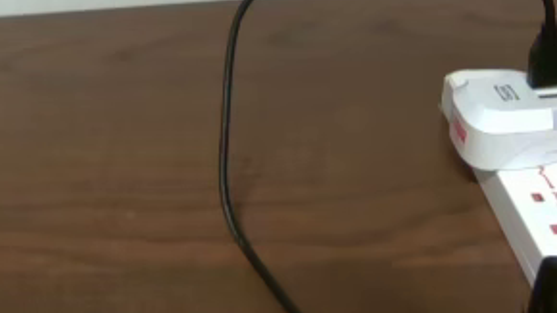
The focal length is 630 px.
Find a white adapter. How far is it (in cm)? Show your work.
Location: (521, 125)
Endpoints: (517, 71), (524, 165)
Size in the image = sqrt((524 - 517)^2 + (165 - 71)^2) = 94 px
Real size: about 5.1 cm
Depth = focal length * real size / size in the image = 630 * 5.1 / 94 = 34.2 cm
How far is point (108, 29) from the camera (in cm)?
57.7
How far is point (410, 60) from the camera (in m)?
0.462
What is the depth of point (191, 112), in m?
0.442
